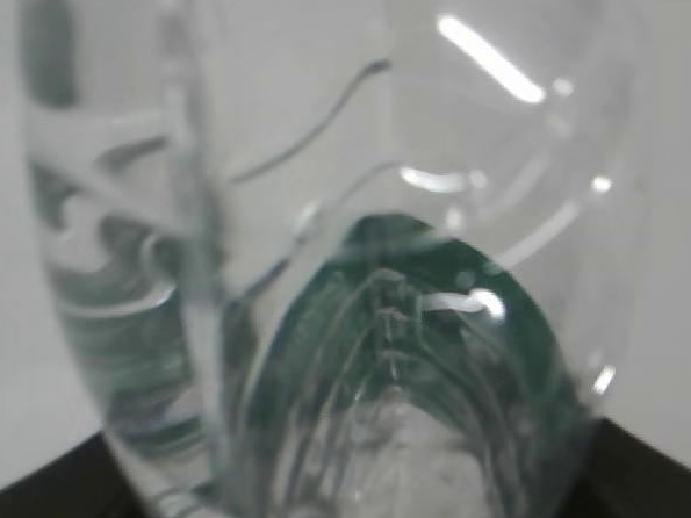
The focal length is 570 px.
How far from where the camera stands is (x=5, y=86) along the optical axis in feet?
0.861

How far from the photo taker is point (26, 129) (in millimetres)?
276

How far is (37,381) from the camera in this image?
1.000ft

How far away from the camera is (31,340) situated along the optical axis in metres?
0.297

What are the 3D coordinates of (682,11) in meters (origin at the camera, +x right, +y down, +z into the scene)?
(0.205, -0.151, 0.338)

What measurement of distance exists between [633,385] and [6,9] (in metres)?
0.380

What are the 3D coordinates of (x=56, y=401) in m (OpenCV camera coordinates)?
(-0.157, 0.077, 0.320)

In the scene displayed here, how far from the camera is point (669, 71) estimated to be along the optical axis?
0.341 metres

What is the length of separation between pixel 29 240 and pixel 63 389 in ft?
0.291

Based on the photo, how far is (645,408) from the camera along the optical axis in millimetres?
337

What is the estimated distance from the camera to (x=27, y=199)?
282 mm

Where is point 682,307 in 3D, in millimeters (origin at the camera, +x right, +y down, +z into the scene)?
(197, 28, 334)

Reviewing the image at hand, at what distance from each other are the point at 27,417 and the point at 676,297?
0.362 metres

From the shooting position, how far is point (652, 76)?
13.51 inches

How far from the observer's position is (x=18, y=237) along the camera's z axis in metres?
0.280
